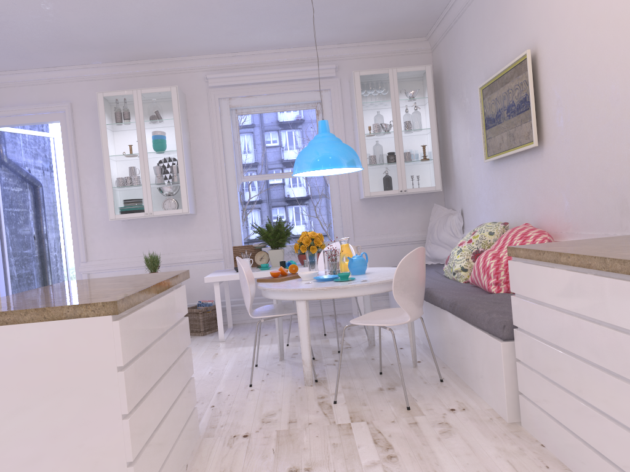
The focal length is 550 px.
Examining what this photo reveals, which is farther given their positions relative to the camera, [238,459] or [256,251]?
[256,251]

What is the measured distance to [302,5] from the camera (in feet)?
15.7

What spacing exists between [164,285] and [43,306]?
0.63 metres

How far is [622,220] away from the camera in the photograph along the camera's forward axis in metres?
2.79

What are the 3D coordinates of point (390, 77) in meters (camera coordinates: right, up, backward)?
(0.78, 1.63, -5.62)

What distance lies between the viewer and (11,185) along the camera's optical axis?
20.7 ft

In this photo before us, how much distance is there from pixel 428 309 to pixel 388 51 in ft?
10.6

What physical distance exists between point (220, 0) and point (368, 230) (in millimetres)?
2788

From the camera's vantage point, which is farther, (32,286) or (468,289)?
(32,286)

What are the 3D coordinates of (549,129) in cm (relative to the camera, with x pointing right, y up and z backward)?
(149, 68, -348)

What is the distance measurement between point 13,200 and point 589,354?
634 centimetres

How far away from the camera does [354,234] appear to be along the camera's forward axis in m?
6.04

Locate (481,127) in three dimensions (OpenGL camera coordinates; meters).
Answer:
(1.37, 0.90, -4.51)

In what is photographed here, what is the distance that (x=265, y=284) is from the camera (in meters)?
3.80

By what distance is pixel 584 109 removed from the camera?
120 inches

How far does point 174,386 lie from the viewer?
7.78ft

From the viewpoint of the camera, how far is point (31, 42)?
5.05 m

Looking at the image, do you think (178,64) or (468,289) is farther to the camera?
(178,64)

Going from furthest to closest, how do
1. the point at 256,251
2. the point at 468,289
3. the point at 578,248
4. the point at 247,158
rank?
the point at 247,158 → the point at 256,251 → the point at 468,289 → the point at 578,248

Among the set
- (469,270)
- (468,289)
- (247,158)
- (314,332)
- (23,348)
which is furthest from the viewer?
(247,158)

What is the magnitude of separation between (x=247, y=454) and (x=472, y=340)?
1.37 m

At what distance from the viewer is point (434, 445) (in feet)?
7.95

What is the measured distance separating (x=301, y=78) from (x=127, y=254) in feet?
8.84
